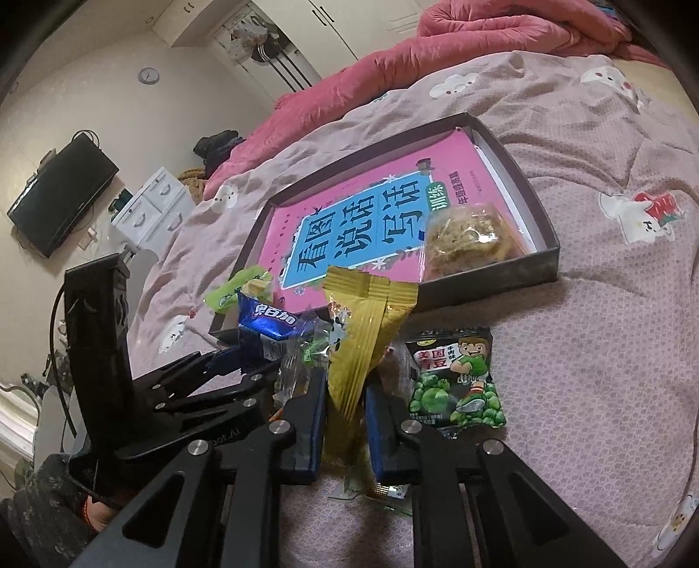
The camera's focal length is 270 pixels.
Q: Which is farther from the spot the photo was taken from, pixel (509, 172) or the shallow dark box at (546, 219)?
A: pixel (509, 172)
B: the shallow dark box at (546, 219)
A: A: pixel (509, 172)
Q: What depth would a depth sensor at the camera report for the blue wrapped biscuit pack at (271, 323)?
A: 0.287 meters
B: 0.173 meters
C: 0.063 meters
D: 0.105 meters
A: B: 0.173 meters
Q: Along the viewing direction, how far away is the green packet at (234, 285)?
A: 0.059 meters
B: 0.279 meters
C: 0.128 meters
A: B: 0.279 meters
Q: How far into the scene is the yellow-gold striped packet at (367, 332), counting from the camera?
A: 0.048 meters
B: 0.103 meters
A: B: 0.103 meters
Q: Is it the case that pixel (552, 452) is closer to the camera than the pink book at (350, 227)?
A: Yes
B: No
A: A: Yes
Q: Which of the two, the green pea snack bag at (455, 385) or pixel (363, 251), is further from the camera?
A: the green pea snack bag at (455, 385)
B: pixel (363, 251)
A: B: pixel (363, 251)
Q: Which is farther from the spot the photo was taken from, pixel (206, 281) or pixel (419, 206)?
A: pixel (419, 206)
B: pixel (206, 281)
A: B: pixel (206, 281)
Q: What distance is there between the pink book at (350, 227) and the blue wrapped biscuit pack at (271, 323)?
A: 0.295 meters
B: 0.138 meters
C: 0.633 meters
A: B: 0.138 meters
